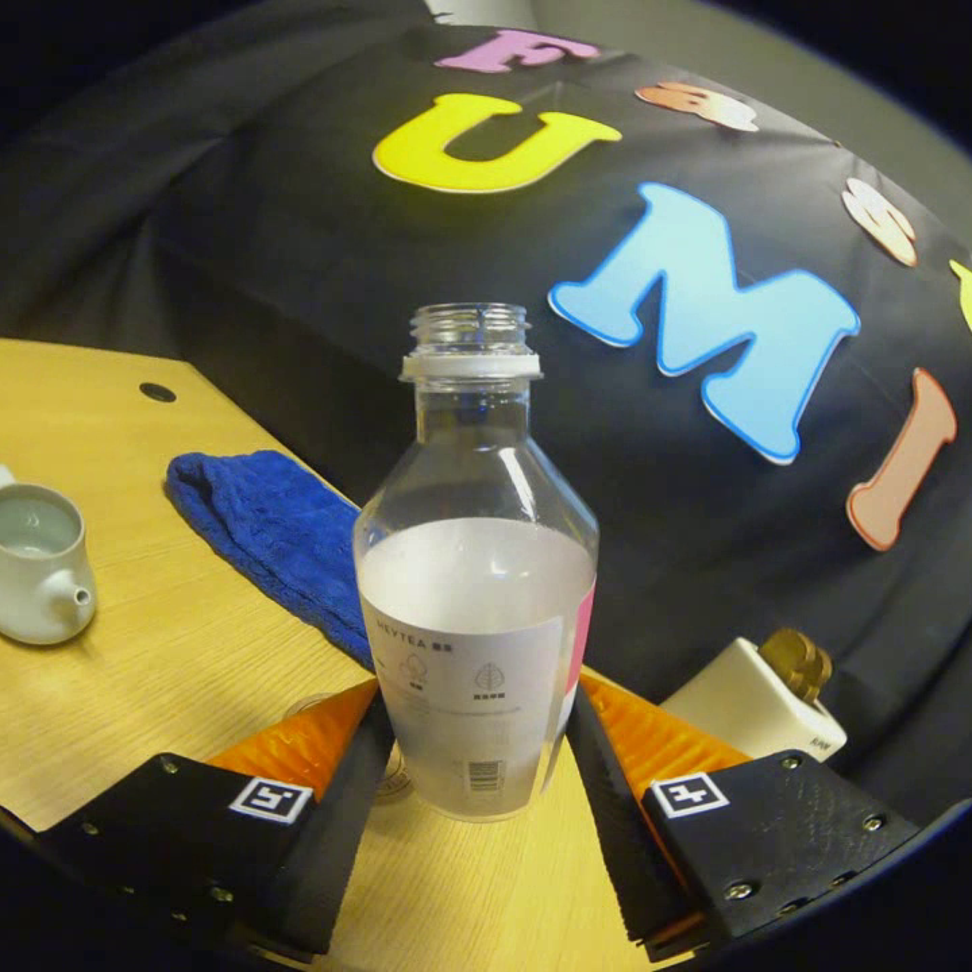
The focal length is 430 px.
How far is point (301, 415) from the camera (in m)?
0.58
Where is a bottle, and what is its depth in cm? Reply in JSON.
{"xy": [475, 531], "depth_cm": 8.2}
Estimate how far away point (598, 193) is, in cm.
43.1
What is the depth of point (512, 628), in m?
0.08
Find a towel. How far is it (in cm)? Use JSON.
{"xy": [272, 517], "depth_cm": 36.8}
